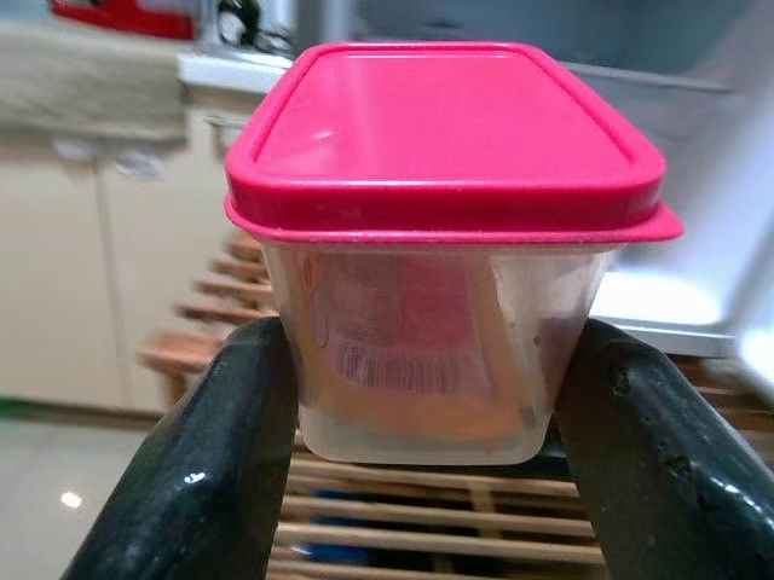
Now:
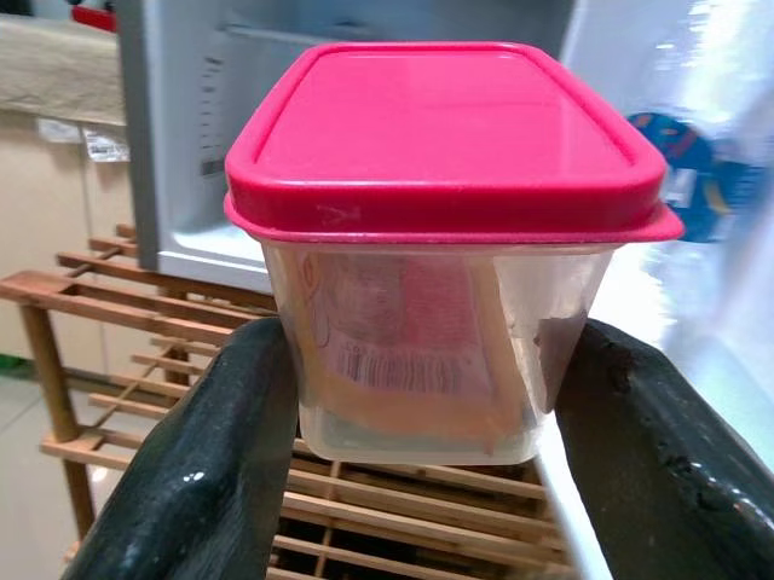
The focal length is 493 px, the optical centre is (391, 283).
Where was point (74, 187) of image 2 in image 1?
[91, 208]
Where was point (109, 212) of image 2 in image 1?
[136, 232]
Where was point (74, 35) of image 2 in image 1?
[89, 38]
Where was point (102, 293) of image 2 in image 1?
hidden
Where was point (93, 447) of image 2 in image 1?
hidden
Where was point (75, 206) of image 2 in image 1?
[95, 229]
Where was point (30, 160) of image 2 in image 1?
[40, 181]
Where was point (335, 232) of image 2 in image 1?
moved
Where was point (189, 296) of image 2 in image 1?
hidden
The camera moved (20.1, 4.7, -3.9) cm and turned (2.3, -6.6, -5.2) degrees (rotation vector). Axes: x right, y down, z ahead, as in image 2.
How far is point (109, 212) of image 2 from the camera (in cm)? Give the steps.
Same point in image 1: (136, 232)
Lens distortion: small
With the camera's turn undone = (136, 232) rotated by (-2.3, 6.6, 5.2) degrees = (209, 235)
Parallax in x = 209 - 109 = 100 px
Pixels from centre = 209 - 391 = -182 px
Depth = (focal length * move right - pixels from centre * move ahead) / parallax = (493 * 20.1 - (-182) * (-3.9)) / 100 = (9909.3 - 709.8) / 100 = 9199.5 / 100 = 92.0 cm
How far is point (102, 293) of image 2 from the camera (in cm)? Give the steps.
Same point in image 1: hidden, so can't triangulate
Depth by eye ~ 44.5 cm
